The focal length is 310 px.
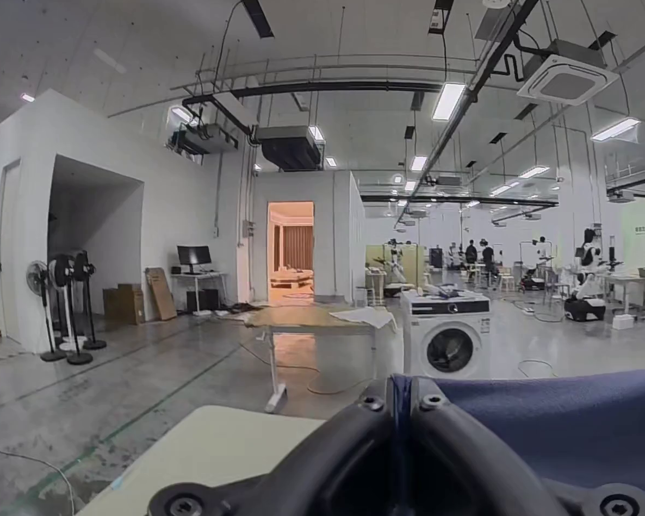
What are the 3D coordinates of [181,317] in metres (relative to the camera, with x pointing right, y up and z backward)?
(-2.682, -1.088, -5.444)

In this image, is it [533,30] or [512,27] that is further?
[533,30]

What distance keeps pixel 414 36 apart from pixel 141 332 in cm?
692.5

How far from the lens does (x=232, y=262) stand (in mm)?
6687

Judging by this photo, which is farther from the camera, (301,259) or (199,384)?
(301,259)

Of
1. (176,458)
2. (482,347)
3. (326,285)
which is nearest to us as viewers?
(176,458)

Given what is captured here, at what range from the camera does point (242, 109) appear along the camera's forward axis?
14.879 feet

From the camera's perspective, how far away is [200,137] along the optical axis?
18.460 feet

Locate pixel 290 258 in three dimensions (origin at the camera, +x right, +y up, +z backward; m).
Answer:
(-0.787, -0.015, -7.607)

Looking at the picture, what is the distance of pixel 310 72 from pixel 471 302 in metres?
6.358

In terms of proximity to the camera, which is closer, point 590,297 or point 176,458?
point 176,458

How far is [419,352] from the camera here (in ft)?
6.677

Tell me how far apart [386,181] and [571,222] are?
5.382 m

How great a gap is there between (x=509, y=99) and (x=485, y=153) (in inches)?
86.77

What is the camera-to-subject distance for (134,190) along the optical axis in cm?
488.3

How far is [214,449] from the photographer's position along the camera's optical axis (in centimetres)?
84.3

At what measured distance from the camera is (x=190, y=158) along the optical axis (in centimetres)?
650.9

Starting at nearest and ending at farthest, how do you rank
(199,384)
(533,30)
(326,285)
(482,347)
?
(482,347), (199,384), (533,30), (326,285)

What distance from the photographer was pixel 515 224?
24.909 feet

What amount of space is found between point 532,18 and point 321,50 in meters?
4.156

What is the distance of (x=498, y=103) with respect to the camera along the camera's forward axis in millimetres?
6601

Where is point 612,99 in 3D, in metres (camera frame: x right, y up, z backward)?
(7.309, 4.318, -4.776)

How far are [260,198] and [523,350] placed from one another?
248.03 inches
